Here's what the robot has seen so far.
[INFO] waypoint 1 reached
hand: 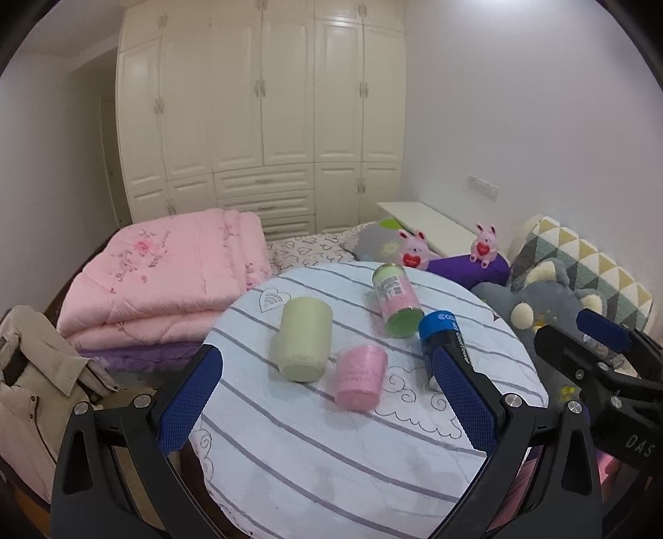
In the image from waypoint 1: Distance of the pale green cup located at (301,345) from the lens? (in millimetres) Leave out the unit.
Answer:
318
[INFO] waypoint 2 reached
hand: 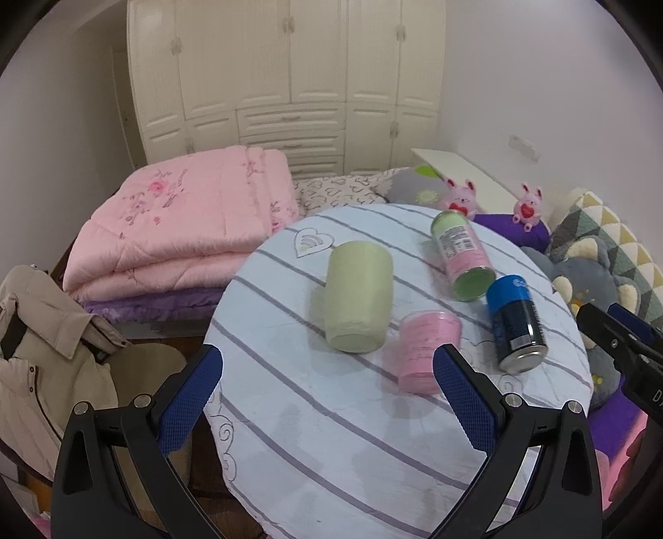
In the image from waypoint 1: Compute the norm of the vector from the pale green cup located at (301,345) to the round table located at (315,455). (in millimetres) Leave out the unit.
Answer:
142
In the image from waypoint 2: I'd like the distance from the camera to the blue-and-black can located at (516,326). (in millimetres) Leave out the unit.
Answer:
222
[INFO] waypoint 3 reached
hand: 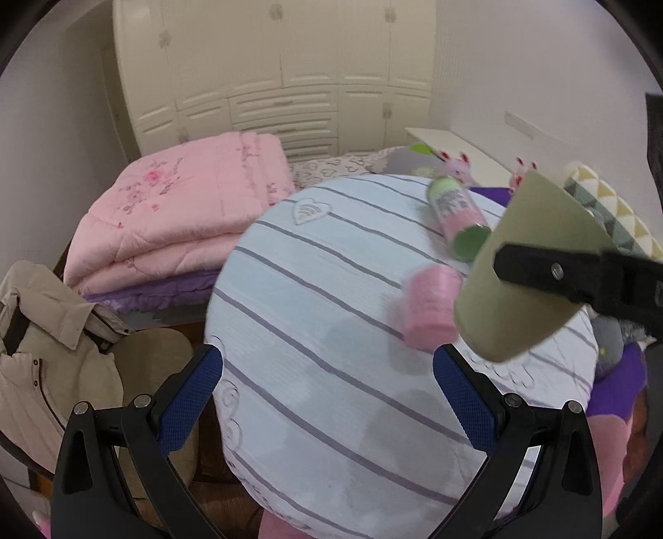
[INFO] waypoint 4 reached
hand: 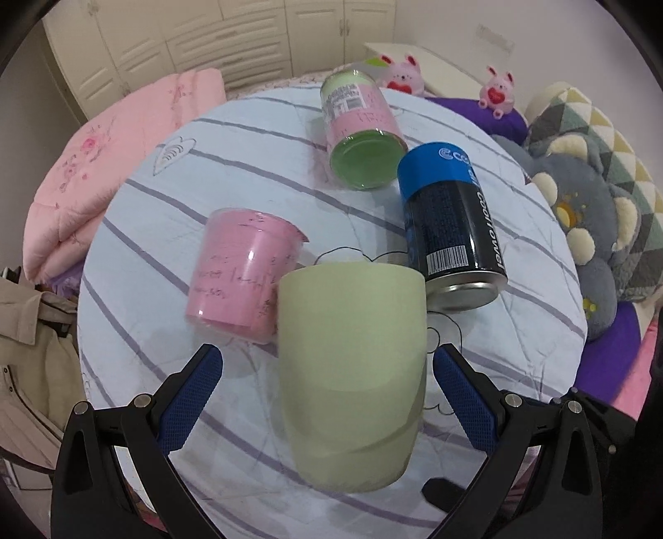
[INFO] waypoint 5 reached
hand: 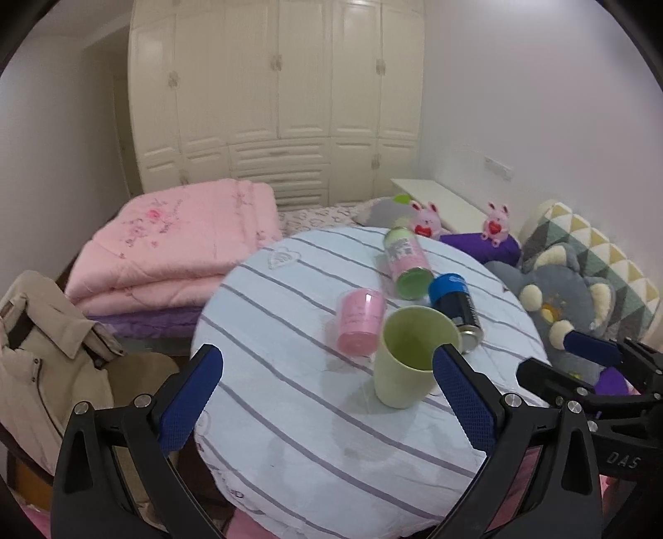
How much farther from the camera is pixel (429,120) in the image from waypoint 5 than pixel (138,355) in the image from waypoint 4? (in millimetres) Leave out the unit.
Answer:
1526
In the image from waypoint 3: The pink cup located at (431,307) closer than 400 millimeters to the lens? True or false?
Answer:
True
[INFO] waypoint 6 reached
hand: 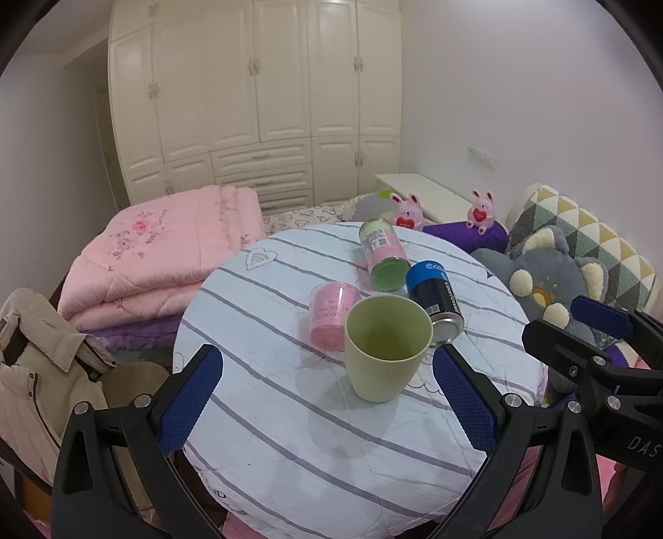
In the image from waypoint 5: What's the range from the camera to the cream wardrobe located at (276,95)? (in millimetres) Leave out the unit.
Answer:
1531
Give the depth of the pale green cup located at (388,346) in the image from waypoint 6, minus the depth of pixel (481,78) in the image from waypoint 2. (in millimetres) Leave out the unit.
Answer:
-793
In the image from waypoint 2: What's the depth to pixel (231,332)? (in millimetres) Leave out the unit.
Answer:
281
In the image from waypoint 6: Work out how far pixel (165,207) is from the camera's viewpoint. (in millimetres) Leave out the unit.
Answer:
1167
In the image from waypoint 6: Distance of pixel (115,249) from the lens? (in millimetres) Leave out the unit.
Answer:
786
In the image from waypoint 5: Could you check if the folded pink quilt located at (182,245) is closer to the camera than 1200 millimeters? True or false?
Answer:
True
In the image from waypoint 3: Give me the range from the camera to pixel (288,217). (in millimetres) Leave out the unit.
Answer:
387
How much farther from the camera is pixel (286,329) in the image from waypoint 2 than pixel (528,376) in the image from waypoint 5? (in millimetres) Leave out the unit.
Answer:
186
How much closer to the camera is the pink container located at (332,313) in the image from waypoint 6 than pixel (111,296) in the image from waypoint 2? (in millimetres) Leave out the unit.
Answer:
395
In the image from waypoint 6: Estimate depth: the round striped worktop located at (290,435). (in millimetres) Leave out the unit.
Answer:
220
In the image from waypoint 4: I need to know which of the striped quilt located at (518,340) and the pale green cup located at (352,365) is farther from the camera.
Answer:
striped quilt
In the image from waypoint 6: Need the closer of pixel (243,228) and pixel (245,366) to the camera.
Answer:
pixel (245,366)
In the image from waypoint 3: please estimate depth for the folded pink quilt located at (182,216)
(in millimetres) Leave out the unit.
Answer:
687
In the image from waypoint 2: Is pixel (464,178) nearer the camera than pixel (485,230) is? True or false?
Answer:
False
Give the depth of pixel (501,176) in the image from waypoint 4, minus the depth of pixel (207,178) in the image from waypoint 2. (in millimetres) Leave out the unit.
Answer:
-746
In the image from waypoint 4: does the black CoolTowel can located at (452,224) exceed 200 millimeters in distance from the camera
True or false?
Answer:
False
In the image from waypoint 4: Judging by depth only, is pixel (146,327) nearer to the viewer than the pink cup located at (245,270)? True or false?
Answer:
False
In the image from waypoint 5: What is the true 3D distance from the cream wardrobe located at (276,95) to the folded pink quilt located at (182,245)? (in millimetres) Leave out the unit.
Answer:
1403
